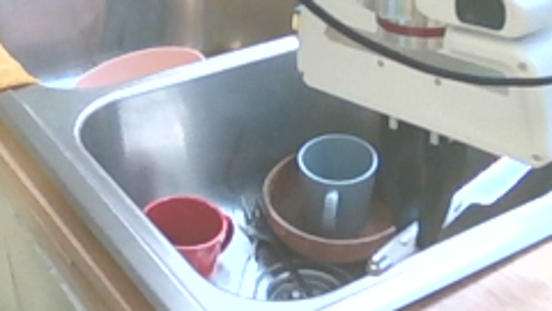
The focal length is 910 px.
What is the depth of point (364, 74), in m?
0.607
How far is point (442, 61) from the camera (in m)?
0.553
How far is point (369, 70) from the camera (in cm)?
60.1
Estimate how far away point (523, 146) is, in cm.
52.7
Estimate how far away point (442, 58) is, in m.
0.552
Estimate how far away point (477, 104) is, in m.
0.542
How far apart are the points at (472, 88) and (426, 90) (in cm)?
3.7
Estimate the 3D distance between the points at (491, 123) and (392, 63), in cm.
8.0
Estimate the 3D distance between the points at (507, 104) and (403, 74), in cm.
7.9
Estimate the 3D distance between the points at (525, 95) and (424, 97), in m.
0.080
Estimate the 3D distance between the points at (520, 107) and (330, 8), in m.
0.158
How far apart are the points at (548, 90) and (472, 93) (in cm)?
4.8
